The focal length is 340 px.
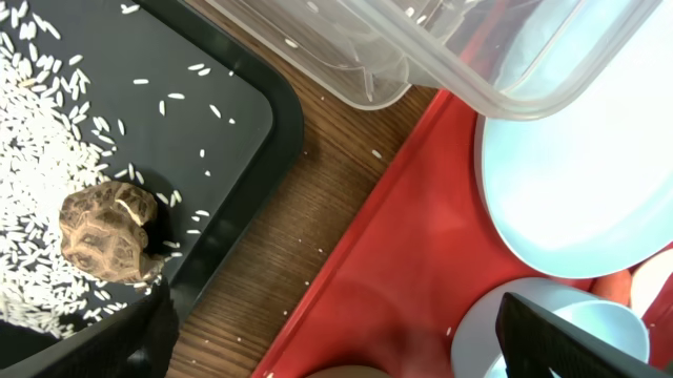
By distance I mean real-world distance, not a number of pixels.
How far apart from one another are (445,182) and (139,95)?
6.50 inches

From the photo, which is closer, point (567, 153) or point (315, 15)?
point (315, 15)

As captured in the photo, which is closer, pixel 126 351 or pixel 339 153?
pixel 126 351

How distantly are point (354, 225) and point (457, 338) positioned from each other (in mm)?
112

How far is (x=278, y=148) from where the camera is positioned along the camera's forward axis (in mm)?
175

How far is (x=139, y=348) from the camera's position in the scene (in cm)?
7.9

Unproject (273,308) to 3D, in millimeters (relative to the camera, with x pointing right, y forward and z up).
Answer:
(-37, 203, -70)

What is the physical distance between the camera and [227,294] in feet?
0.64

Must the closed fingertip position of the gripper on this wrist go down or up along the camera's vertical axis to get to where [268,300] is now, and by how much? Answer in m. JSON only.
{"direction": "down", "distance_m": 0.031}

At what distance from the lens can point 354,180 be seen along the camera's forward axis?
191 millimetres

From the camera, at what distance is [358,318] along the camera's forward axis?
215mm

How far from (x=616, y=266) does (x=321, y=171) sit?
0.663 ft

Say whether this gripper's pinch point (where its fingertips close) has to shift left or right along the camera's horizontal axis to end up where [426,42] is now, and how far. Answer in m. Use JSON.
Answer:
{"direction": "right", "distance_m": 0.020}

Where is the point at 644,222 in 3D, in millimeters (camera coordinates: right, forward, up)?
(206, 226, -21)

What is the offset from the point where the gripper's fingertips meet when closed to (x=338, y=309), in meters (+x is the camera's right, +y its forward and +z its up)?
(0.002, 0.115, -0.039)

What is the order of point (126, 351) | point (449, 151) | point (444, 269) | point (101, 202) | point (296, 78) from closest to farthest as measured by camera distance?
1. point (126, 351)
2. point (101, 202)
3. point (296, 78)
4. point (449, 151)
5. point (444, 269)

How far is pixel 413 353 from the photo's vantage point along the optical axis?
0.23 meters

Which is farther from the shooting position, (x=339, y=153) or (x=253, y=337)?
(x=253, y=337)

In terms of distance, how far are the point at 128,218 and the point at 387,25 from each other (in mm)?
136

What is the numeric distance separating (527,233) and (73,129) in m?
0.26

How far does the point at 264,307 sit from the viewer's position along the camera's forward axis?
20.1 centimetres

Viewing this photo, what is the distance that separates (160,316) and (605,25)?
0.13 meters

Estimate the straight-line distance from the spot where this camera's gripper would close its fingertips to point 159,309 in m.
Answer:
0.05

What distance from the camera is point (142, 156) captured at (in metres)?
0.16

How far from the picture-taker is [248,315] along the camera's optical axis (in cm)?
20.1

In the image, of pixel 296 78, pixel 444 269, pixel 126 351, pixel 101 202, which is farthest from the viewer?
pixel 444 269

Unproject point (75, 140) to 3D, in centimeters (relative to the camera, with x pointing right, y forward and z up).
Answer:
(-11.9, 15.3, 2.3)
